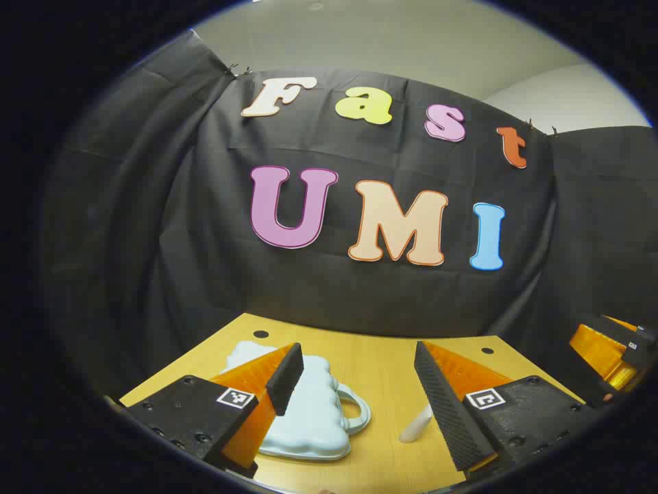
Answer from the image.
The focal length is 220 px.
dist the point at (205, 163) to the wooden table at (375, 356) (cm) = 106
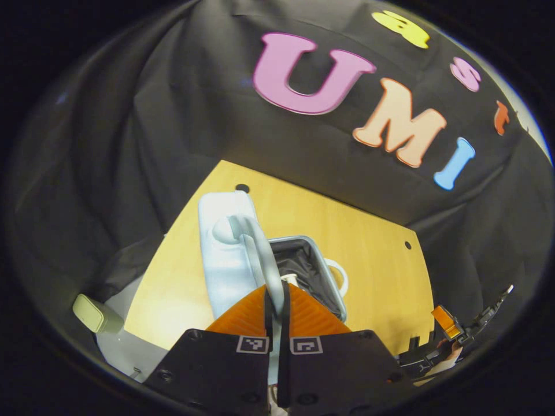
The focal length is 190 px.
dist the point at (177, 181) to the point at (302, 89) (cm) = 74
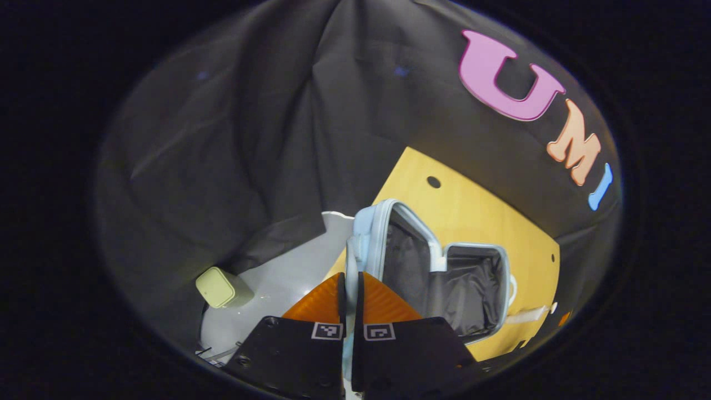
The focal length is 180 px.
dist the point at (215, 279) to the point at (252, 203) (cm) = 47
